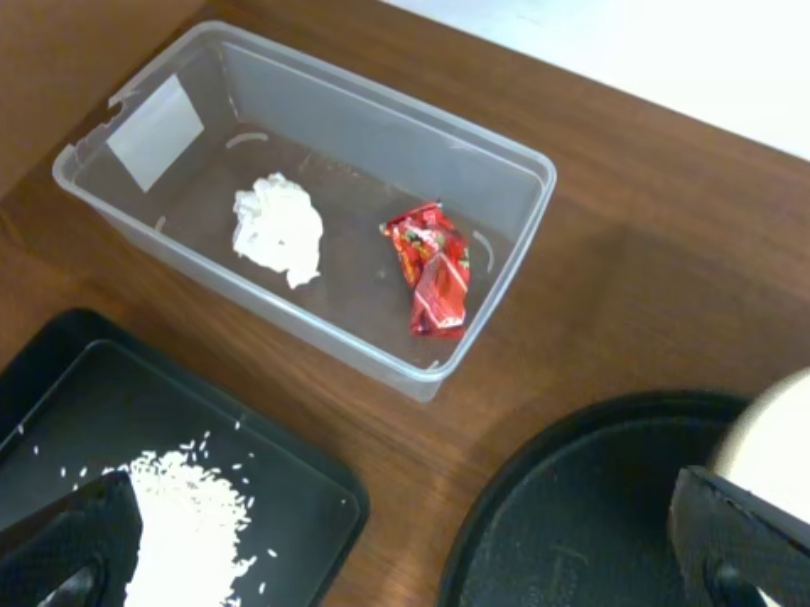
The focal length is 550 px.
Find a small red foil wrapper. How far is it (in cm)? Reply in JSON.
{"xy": [429, 241], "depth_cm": 42.7}
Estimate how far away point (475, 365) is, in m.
0.421
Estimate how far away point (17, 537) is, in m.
0.069
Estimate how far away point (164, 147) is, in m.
0.454
